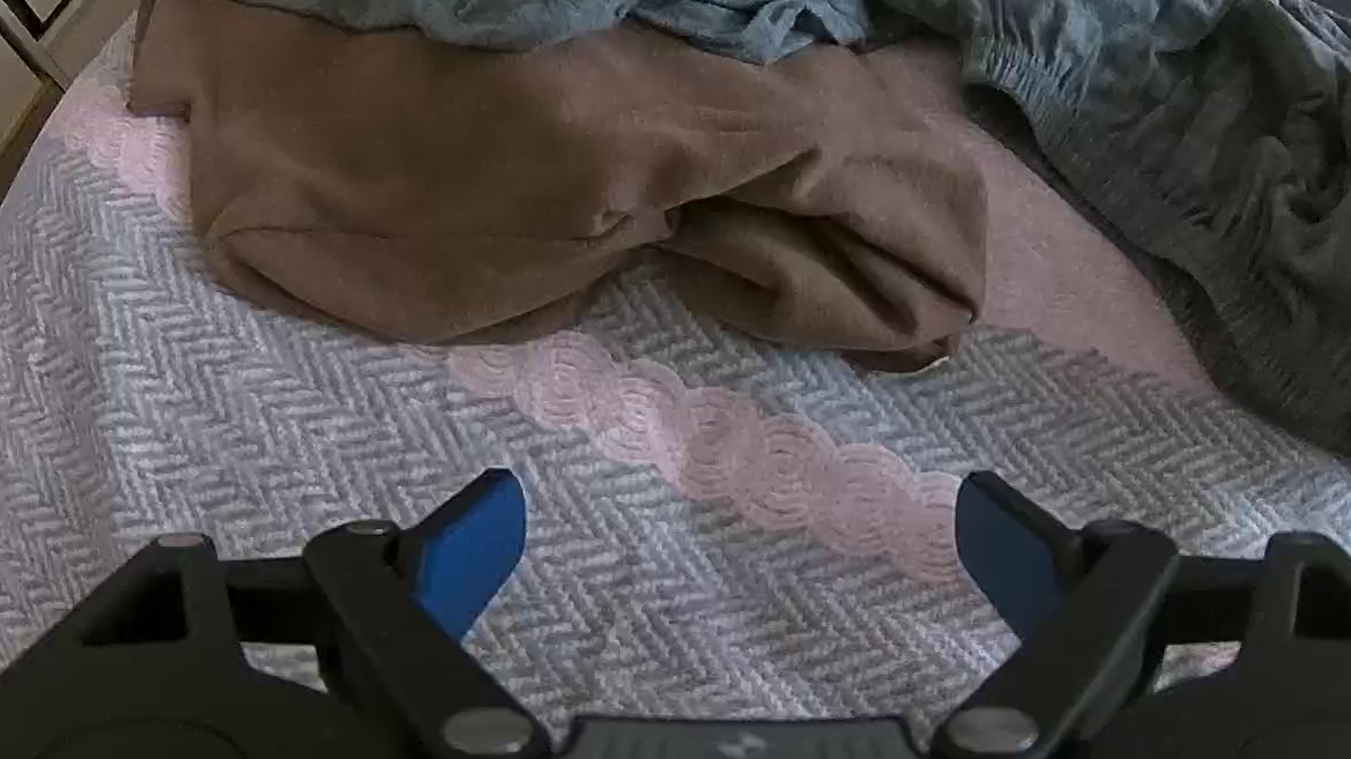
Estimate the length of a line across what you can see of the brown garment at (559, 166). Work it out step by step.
True span ≈ 10.0 cm
Opposite edges: (540, 331), (574, 43)
Span in the image = √((574 - 540)² + (331 - 43)²) = 290 px
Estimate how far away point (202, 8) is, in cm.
34.1
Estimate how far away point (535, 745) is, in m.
0.060
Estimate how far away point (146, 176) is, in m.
0.304
